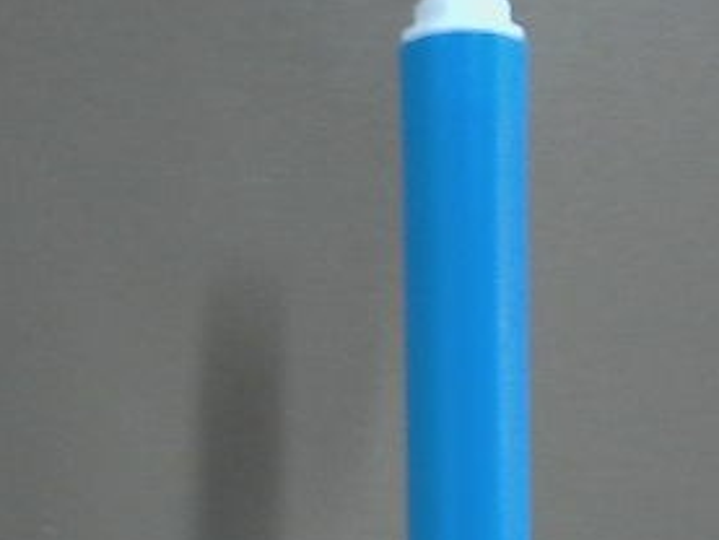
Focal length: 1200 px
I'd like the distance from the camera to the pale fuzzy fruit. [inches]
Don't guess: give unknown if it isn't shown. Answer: unknown
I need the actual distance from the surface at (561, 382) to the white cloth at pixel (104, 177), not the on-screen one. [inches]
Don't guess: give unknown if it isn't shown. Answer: unknown
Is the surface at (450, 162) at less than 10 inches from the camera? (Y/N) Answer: Y
